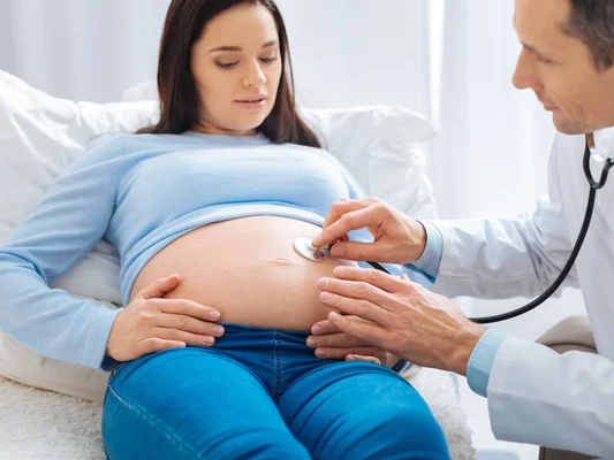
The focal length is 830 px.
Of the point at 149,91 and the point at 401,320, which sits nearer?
the point at 401,320

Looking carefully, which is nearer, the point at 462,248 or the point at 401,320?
the point at 401,320

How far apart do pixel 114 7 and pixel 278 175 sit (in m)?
1.06

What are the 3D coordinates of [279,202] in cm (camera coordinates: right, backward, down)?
(-5, -159, -5)

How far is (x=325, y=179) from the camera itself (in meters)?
1.65

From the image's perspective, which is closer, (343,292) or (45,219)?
(343,292)

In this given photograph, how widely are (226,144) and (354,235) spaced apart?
35cm

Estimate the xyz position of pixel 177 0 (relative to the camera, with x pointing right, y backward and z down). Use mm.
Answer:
(-262, -1688, -467)

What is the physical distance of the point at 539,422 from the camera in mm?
1157

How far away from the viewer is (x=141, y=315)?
130 centimetres

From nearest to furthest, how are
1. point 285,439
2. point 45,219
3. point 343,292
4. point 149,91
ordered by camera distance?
point 285,439
point 343,292
point 45,219
point 149,91

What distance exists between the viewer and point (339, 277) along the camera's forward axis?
1319 millimetres

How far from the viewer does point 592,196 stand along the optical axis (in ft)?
4.17

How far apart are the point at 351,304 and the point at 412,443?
25 cm

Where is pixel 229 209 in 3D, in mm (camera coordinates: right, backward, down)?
(-141, -1514, -37)

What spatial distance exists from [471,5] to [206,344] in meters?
1.46

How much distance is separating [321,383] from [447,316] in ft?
0.70

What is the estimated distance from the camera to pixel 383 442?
1.09 m

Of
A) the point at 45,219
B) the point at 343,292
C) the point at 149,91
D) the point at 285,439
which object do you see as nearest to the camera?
the point at 285,439

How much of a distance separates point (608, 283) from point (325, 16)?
134 centimetres

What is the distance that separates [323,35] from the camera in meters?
2.40

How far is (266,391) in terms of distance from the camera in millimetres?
1269

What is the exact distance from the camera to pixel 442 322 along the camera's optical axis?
1238 millimetres
